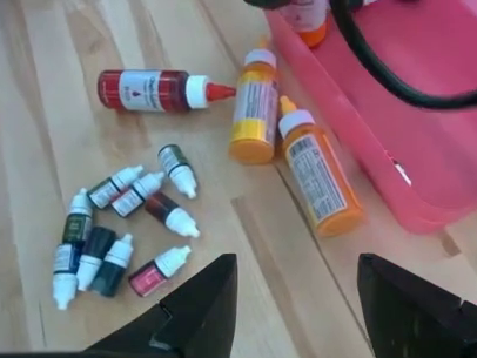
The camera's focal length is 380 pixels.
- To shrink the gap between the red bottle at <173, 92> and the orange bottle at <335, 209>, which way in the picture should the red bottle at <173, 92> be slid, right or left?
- right
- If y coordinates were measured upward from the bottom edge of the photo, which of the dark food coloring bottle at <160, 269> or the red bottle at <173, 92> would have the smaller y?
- the dark food coloring bottle
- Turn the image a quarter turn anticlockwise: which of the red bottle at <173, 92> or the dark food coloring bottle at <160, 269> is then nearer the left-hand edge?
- the red bottle
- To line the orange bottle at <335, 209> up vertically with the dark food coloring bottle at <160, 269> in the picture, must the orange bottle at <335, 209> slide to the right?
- no
